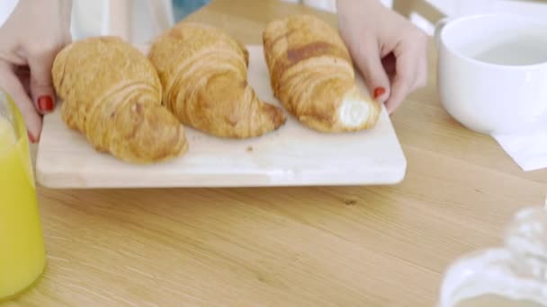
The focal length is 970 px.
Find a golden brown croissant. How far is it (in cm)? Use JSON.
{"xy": [211, 83], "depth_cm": 82.8}
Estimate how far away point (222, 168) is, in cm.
79.3
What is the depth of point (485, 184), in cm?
83.1
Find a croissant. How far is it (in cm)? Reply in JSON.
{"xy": [116, 101], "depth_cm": 79.1}
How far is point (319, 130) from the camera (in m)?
0.836
